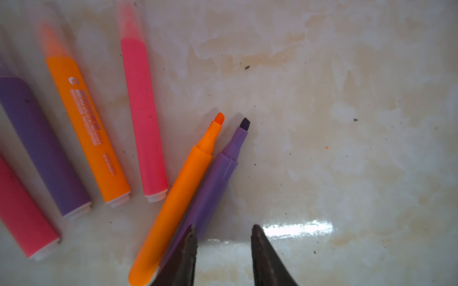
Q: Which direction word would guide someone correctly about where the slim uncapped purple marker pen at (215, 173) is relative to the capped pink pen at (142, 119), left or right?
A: right
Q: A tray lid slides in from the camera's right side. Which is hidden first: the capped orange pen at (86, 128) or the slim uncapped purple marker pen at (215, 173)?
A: the slim uncapped purple marker pen
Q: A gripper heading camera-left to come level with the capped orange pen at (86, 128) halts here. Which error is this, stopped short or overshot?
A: stopped short
